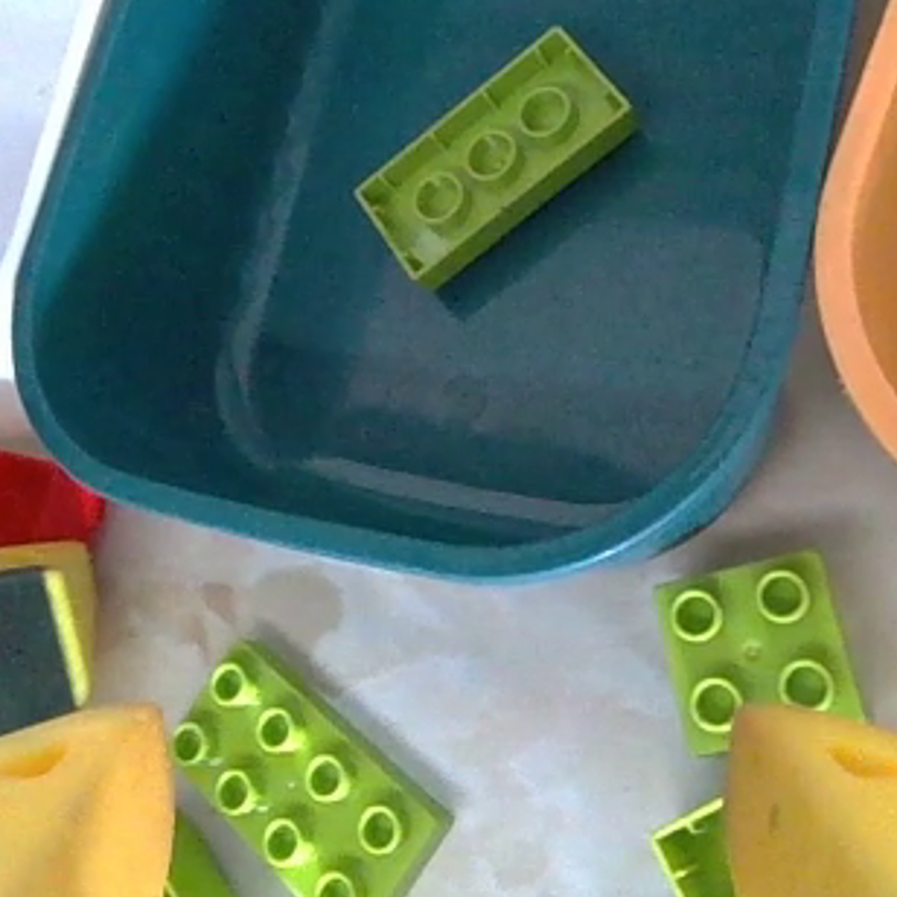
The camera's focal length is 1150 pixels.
What's the camera depth reading for the green lego @ (548, 115)?

274 mm

distance camera the green brick @ (749, 636)

211 mm

Next: overall length of the green lego @ (548, 115).

65 mm

Taking depth into account, what's the distance between the green brick @ (749, 636) and the green lego @ (548, 115)?

129 mm

